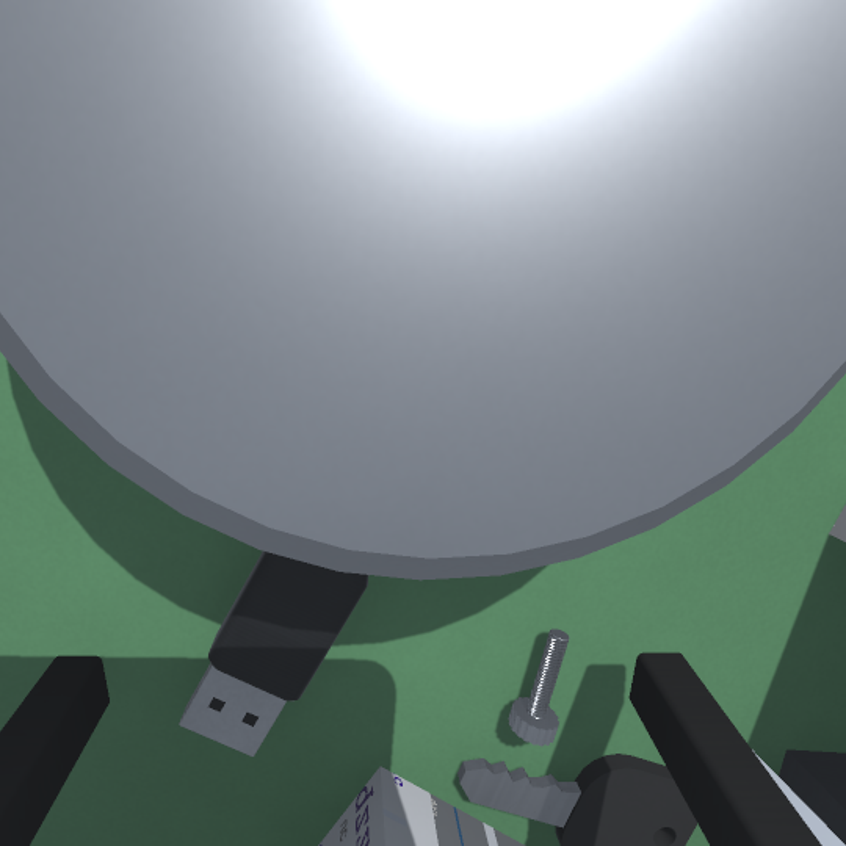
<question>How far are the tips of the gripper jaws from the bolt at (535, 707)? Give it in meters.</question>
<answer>About 0.027 m</answer>
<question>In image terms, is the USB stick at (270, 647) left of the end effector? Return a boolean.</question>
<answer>True</answer>
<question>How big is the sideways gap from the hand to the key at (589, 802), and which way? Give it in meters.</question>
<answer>Right 0.035 m</answer>
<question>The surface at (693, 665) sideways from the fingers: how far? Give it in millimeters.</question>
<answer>Right 52 mm</answer>
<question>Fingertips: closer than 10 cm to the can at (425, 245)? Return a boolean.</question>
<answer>True</answer>
